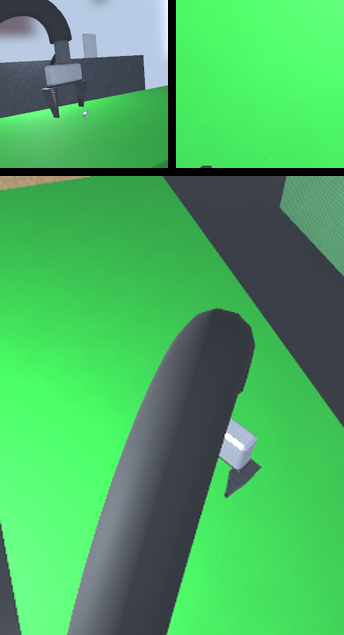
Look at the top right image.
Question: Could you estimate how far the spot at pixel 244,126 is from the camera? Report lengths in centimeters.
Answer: ~15.5 cm

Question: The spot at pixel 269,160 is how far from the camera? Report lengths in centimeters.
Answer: ~15.2 cm

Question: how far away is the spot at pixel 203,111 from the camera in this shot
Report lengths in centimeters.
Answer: ~16.1 cm

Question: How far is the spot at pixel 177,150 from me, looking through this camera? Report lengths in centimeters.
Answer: ~16.6 cm

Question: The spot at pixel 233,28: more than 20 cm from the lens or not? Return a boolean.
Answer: false

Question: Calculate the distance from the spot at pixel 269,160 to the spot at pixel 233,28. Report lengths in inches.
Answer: ~4.1 in

